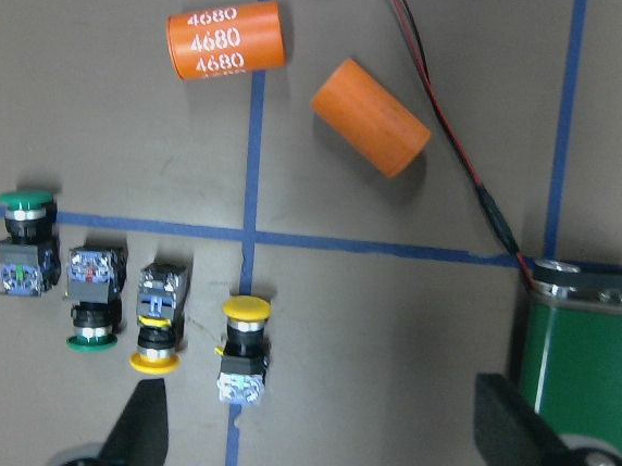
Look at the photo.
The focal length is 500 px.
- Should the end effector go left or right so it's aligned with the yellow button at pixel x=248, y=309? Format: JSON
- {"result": "left"}
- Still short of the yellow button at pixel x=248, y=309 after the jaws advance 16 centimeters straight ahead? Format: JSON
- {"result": true}
